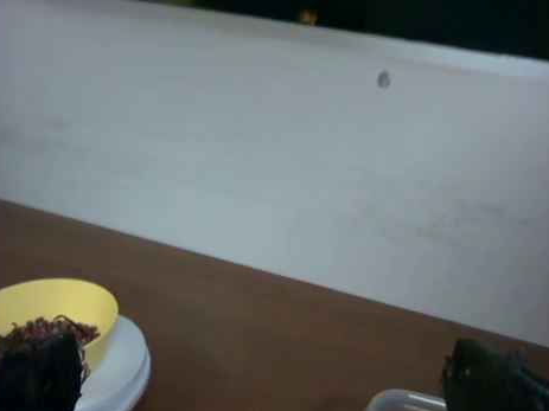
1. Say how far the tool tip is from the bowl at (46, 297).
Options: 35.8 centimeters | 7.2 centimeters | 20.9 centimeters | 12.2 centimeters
35.8 centimeters
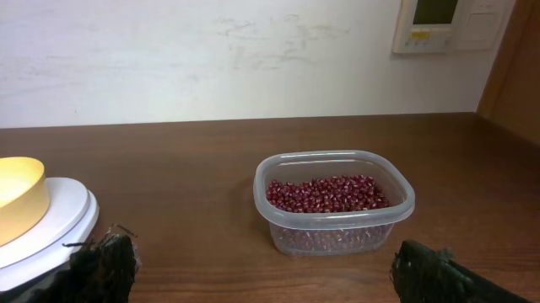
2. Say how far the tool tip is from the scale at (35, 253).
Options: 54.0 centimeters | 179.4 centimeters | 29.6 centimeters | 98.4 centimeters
29.6 centimeters
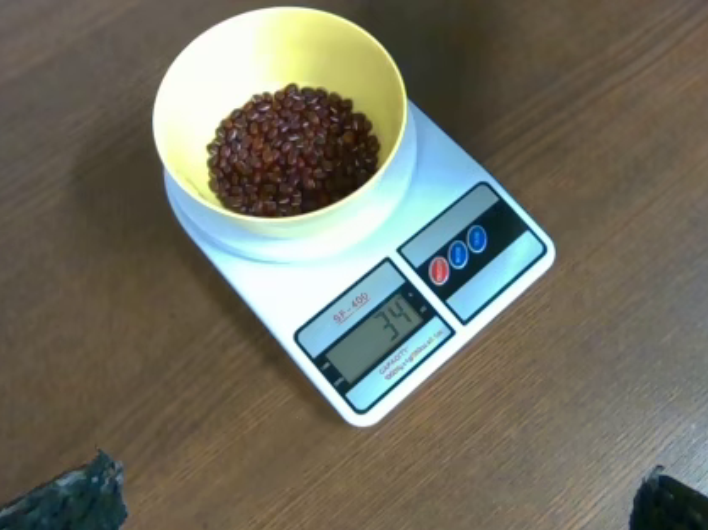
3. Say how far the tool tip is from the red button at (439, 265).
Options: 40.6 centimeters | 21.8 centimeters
21.8 centimeters
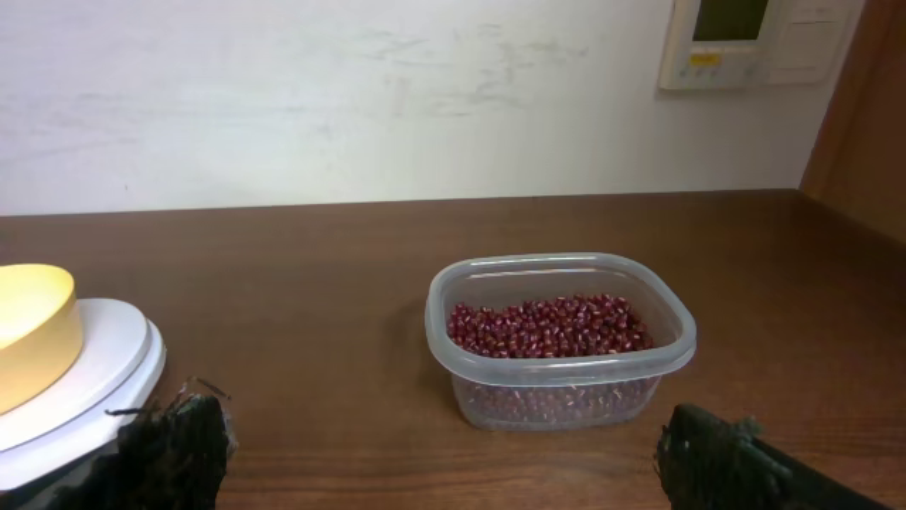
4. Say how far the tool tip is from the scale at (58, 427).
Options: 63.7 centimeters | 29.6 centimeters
29.6 centimeters
